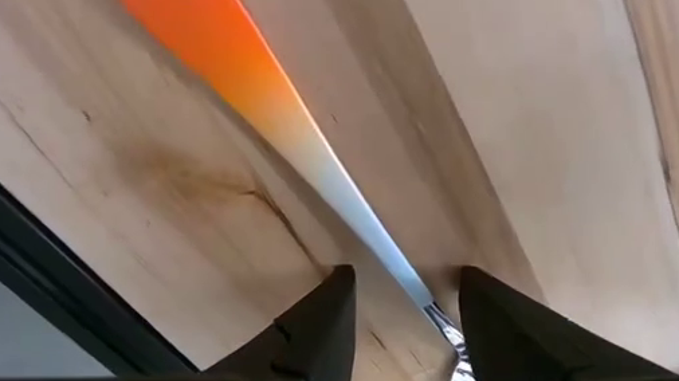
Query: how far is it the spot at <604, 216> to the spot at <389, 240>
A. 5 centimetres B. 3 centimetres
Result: A
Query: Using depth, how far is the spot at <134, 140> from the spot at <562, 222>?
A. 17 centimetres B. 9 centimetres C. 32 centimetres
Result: B
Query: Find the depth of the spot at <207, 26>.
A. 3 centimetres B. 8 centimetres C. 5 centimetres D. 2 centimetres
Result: B
